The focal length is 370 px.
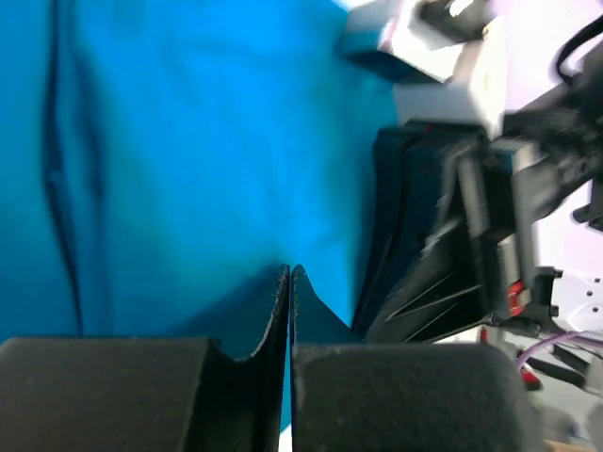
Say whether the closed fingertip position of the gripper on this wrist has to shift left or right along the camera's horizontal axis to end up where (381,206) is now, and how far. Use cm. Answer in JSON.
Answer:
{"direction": "right", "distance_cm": 4.5}

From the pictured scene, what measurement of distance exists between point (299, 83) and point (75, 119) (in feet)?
0.29

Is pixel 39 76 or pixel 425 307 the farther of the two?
pixel 425 307

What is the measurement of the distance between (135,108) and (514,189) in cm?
14.0

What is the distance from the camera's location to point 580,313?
41.7 cm

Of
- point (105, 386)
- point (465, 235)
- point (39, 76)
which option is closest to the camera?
point (105, 386)

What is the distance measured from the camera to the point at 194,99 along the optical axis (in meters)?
0.11

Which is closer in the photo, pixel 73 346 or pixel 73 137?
pixel 73 346

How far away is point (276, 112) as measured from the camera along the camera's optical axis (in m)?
0.14

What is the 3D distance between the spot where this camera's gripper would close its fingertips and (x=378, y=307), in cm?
5.0

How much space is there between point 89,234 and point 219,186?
42mm

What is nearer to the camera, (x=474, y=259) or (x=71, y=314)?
(x=71, y=314)

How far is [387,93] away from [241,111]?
0.09 m

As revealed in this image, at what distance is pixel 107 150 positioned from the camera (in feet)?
0.31

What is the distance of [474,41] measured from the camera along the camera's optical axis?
0.475ft

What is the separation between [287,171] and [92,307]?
85 mm

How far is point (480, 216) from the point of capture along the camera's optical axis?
15.9 cm

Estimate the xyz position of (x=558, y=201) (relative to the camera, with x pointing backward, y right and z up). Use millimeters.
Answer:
(-180, 124, 14)

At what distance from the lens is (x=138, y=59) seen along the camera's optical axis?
0.10 meters

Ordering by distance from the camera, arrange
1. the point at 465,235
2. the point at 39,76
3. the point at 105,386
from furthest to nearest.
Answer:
1. the point at 465,235
2. the point at 39,76
3. the point at 105,386

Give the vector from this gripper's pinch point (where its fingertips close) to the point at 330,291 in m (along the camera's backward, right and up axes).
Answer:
(-0.024, 0.019, -0.005)

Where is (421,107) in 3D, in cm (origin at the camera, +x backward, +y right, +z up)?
(-17.8, 5.5, 5.9)

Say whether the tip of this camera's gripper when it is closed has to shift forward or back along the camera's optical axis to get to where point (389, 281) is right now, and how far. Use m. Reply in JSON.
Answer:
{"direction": "forward", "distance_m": 0.025}

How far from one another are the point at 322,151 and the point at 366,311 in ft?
0.26

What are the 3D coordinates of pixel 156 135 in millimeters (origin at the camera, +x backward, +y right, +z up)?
(-103, -43, 27)

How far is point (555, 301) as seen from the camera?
43.5 centimetres

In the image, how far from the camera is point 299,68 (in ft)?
0.49
